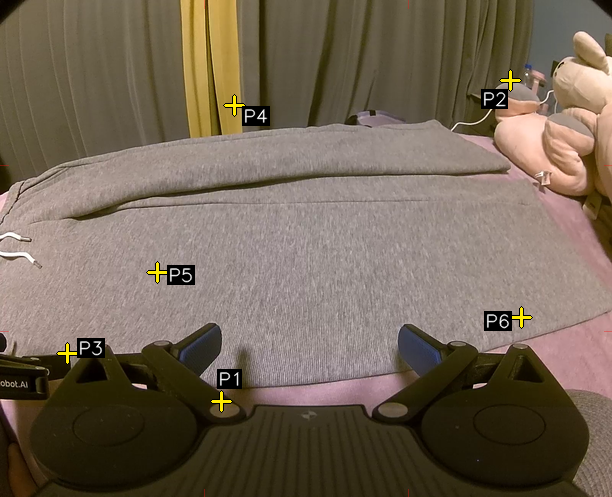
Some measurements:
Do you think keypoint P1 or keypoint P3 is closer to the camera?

Keypoint P1

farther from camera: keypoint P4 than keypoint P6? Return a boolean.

True

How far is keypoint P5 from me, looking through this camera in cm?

~25.1 cm

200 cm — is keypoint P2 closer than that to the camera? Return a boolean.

True

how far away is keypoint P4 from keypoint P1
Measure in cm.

~124.0 cm

